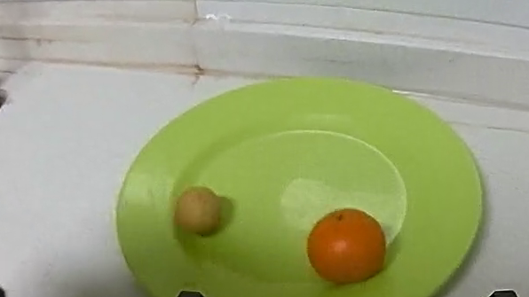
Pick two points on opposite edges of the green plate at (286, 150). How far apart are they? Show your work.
Physical span ~ 21.4 cm
Edges: (116, 211), (481, 211)
Span in the image = 481 - 116 = 365 px
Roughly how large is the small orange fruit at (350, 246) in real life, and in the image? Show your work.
Physical span ~ 4.0 cm
Edges: (306, 246), (385, 246)
Span in the image = 385 - 306 = 79 px
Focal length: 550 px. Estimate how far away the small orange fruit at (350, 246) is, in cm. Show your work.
Depth = focal length * physical span / span in the image = 550 * 4.0 / 79 = 27.8 cm
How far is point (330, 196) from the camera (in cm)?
33.4
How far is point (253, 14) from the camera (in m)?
0.42
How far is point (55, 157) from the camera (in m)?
0.38
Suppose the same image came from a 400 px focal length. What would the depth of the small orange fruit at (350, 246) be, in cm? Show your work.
Depth = focal length * physical span / span in the image = 400 * 4.0 / 79 = 20.3 cm
